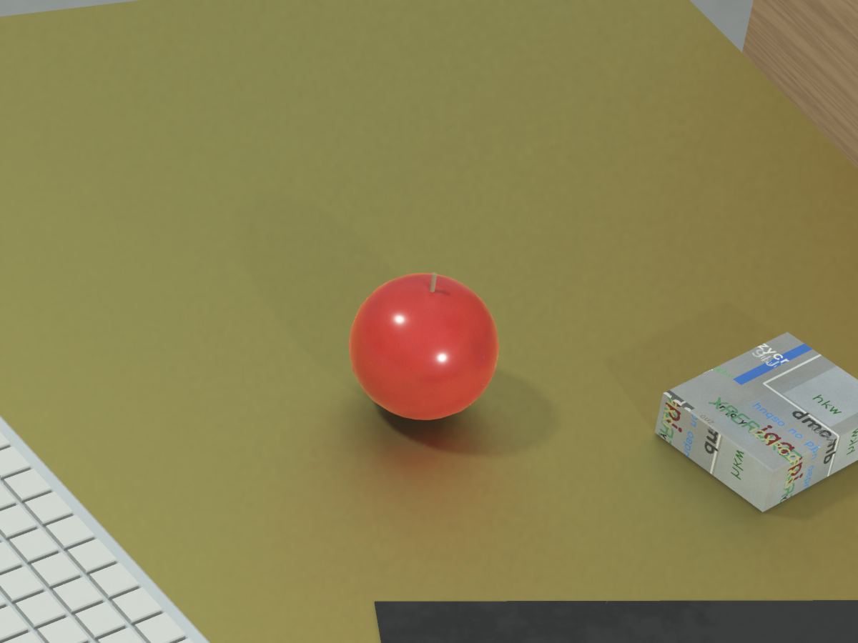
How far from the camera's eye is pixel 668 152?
155.5 centimetres

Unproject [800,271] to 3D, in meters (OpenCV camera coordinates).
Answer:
(0.209, -0.028, 1.468)

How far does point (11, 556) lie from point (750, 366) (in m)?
0.400

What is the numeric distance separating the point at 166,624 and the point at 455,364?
8.37 inches

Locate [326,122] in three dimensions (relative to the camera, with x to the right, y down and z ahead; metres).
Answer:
(-0.060, -0.117, 1.537)

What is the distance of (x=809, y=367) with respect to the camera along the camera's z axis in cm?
134.9

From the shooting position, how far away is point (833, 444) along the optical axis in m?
1.305

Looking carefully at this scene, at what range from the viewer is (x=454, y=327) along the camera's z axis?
1279 millimetres

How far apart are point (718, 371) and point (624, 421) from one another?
5.4 cm

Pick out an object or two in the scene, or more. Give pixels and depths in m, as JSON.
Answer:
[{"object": "box", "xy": [766, 420], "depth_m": 1.308}]

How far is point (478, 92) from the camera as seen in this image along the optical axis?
5.200 ft

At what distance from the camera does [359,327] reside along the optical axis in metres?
1.293

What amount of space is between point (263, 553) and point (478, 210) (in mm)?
327

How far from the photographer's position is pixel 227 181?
147.3 cm

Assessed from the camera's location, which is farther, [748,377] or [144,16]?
[144,16]

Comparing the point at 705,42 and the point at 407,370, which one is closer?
the point at 407,370

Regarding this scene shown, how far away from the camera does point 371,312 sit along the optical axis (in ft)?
4.232

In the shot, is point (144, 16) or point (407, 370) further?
point (144, 16)
